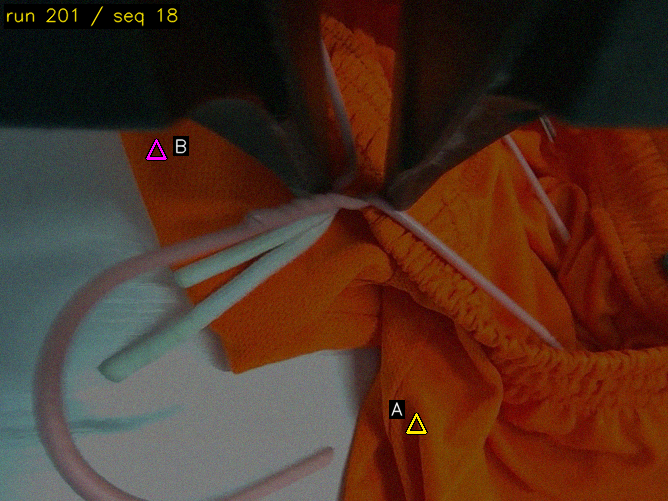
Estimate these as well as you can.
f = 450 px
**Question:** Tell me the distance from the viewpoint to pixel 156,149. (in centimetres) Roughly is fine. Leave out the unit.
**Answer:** 14

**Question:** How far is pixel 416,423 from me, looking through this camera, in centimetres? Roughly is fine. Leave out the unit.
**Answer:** 15

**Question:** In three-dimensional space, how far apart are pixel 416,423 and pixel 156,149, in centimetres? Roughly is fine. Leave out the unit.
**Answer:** 12

